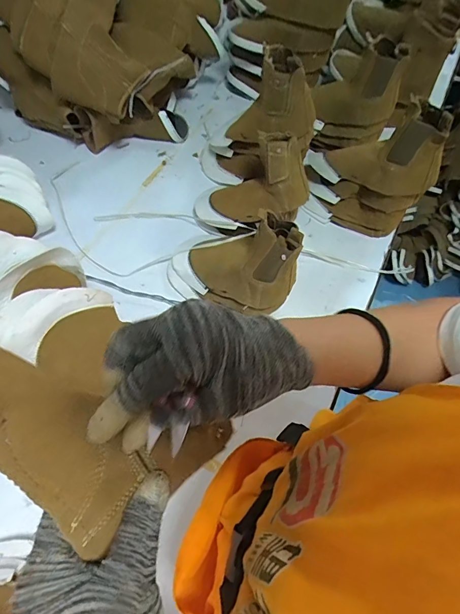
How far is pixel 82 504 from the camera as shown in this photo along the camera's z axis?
0.693 feet

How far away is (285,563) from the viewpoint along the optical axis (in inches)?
10.14

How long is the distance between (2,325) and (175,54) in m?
0.828

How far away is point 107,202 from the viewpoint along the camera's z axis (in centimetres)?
109.2

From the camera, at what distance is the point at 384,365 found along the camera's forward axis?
0.307 metres

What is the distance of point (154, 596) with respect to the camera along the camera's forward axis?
0.202 metres

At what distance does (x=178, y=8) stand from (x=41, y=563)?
3.636 ft

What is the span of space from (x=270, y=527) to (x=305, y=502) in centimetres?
4.1

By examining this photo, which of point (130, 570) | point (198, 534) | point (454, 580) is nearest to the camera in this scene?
point (454, 580)

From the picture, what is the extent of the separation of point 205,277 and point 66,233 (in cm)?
35.7

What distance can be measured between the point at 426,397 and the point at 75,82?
92.4 cm

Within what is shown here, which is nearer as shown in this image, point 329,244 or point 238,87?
point 329,244

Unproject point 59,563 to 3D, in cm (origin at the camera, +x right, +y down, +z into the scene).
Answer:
(-8.9, 13.4, 20.0)

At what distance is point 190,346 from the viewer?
0.223 meters

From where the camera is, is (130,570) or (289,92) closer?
(130,570)

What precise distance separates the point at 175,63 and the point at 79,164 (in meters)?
0.359

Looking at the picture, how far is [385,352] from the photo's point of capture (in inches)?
11.99

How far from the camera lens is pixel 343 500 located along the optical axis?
25.1cm

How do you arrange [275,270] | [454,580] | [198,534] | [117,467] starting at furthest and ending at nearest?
[275,270]
[198,534]
[117,467]
[454,580]

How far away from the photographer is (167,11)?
89.8 cm

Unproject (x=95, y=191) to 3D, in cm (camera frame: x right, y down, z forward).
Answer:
(-37.8, -32.5, 107.3)

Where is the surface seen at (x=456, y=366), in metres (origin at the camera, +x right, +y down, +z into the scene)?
(0.179, 0.047, 0.302)

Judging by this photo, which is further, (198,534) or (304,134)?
(304,134)
